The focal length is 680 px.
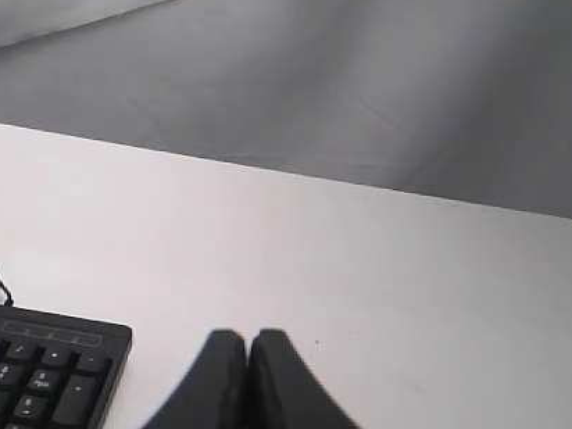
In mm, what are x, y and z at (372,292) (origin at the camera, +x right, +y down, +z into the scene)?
(66, 60, 529)

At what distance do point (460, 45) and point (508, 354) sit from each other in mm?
503

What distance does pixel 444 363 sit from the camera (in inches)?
18.41

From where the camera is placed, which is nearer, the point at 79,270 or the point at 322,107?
the point at 79,270

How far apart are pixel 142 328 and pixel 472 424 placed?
211 mm

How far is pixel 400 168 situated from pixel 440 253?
36.6 cm

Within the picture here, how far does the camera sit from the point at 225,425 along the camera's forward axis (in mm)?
82

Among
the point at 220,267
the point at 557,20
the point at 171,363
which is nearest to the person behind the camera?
the point at 171,363

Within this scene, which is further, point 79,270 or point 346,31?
point 346,31

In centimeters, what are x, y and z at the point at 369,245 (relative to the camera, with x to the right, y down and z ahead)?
(7.2, 2.6, 59.6)

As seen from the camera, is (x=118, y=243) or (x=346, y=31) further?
(x=346, y=31)

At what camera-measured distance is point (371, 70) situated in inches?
35.64

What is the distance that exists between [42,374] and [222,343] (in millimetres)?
277

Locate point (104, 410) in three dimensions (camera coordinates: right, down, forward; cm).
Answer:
(-9.4, 10.2, 35.0)

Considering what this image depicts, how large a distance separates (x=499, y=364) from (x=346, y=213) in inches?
8.52

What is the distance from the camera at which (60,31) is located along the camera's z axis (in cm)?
90.4

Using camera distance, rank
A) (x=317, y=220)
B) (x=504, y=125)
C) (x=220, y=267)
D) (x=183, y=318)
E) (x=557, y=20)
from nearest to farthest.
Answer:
(x=183, y=318), (x=220, y=267), (x=317, y=220), (x=557, y=20), (x=504, y=125)

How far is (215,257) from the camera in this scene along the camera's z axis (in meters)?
0.531

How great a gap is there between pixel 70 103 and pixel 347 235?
52.6 centimetres

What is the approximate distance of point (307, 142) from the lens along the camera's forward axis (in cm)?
95.5

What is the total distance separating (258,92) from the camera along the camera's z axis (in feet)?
3.054

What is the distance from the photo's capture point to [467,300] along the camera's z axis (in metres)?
0.543

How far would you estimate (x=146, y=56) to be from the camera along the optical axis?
917 millimetres
